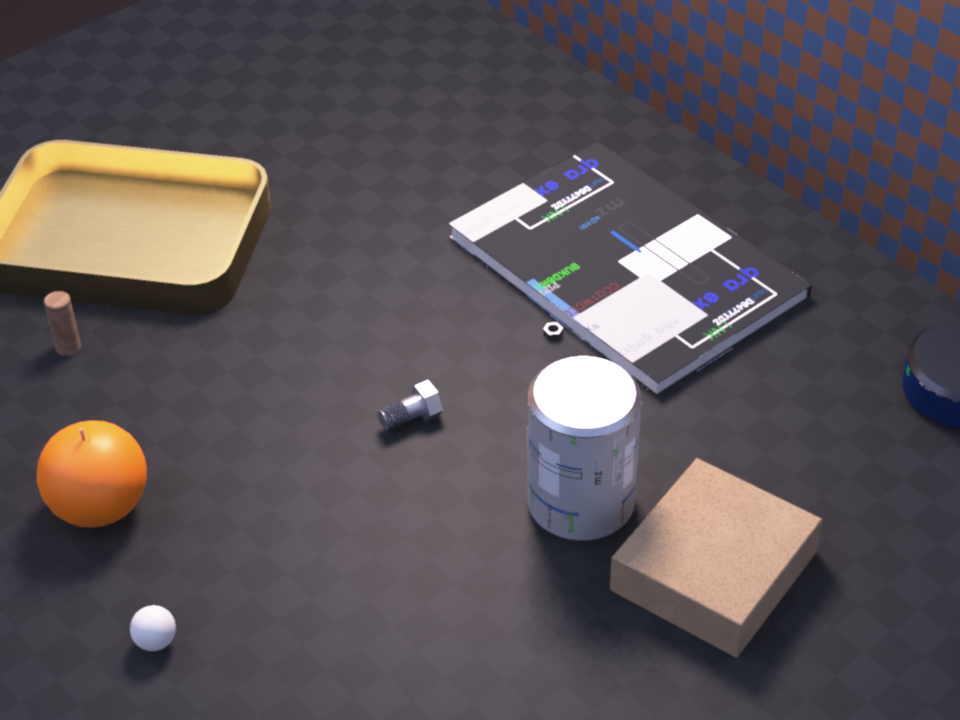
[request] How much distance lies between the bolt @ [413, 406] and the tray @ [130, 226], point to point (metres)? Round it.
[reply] 0.3
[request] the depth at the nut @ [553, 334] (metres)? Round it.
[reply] 1.4
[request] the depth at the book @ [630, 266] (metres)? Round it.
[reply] 1.4
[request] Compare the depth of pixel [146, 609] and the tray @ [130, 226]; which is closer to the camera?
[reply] pixel [146, 609]
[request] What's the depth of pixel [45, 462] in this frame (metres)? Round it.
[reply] 1.2
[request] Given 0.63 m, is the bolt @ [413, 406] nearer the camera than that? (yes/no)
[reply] no
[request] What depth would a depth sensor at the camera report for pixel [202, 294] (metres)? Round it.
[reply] 1.4
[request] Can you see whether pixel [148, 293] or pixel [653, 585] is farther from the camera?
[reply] pixel [148, 293]
